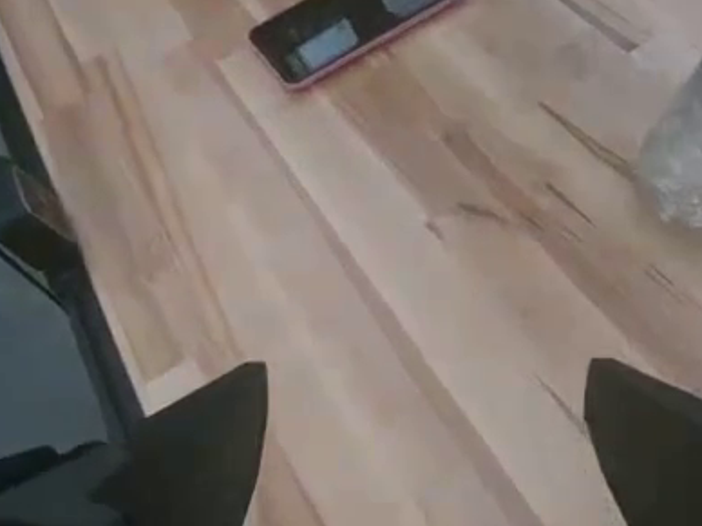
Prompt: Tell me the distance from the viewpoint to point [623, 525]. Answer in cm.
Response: 24.7 cm

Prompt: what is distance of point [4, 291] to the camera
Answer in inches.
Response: 54.3 in

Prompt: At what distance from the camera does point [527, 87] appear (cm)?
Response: 37.4 cm

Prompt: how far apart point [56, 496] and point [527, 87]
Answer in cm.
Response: 37.2 cm

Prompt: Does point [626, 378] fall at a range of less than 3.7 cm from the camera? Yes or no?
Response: no

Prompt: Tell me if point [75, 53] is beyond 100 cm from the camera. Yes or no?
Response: no

